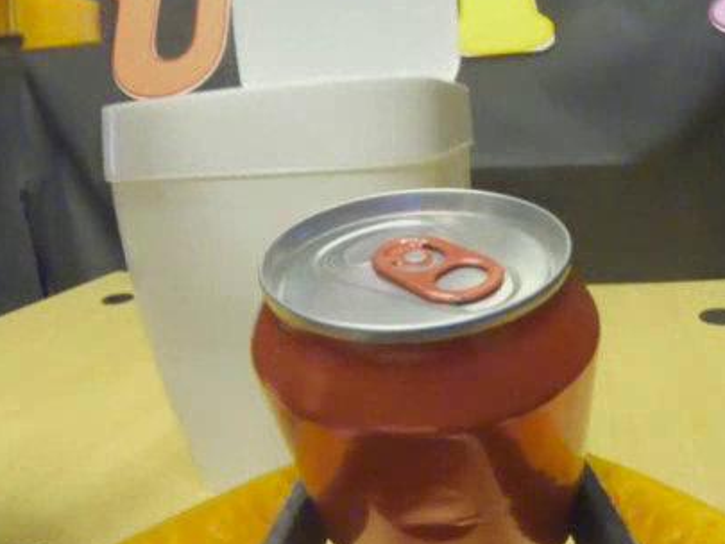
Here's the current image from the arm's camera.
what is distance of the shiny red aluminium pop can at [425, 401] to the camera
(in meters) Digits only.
0.082
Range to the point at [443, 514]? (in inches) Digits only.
3.7
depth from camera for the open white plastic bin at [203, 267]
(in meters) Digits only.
0.299
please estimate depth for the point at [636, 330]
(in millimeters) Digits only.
568
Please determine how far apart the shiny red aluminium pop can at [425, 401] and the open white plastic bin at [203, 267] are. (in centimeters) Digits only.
23.8
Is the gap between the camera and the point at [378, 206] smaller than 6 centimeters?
No
